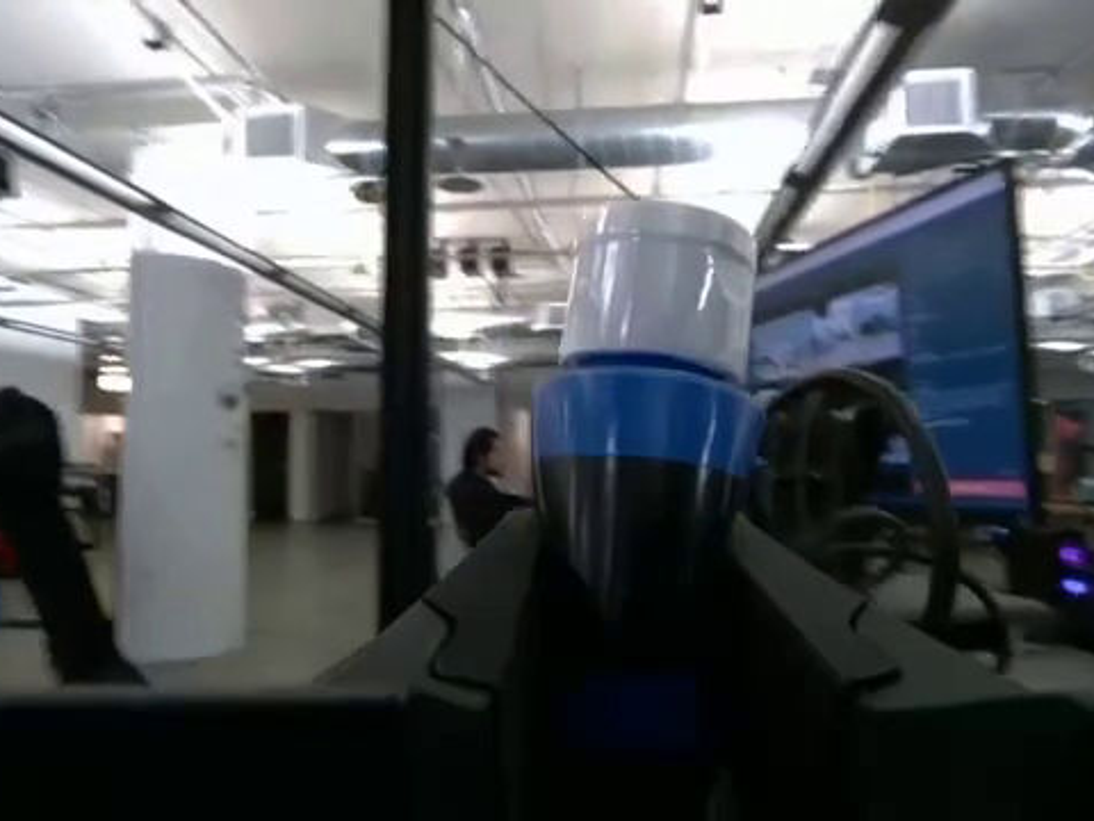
Tell me the width of the white cap in the real world.
2.5 cm
Say the depth of the white cap.
9.5 cm
